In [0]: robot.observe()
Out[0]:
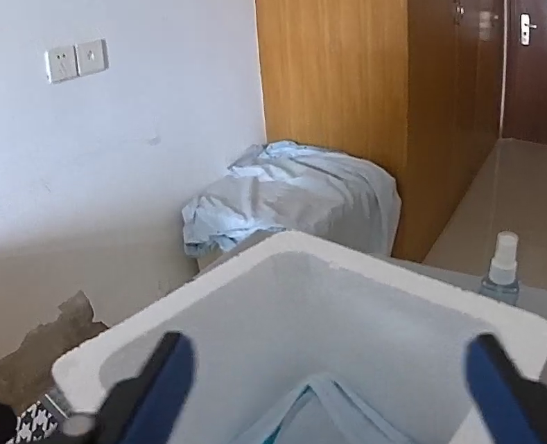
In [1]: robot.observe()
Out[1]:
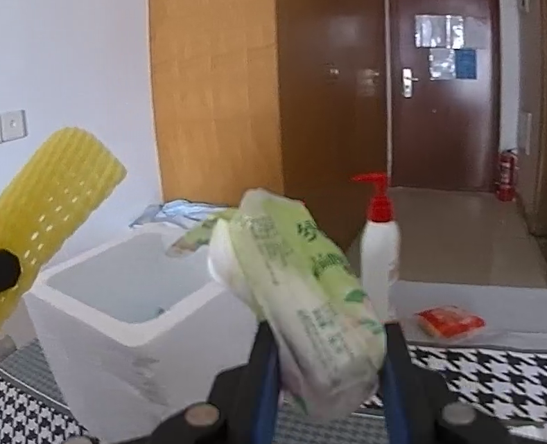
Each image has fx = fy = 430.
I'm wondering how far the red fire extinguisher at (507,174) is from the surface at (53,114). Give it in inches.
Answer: 134.9 inches
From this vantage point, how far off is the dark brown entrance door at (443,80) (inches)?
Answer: 136.0 inches
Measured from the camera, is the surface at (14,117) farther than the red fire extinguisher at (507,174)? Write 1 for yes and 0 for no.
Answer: 0
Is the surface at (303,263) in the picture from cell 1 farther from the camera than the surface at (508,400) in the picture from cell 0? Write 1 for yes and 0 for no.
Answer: 1
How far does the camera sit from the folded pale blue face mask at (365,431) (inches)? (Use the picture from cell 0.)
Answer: 9.7 inches
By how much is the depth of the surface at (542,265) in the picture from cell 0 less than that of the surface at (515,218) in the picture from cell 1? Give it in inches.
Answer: 49.8 inches
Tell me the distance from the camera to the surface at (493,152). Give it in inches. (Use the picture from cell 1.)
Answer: 136.5 inches
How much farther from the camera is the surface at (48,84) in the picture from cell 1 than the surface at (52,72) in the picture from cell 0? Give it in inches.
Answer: 11.6 inches
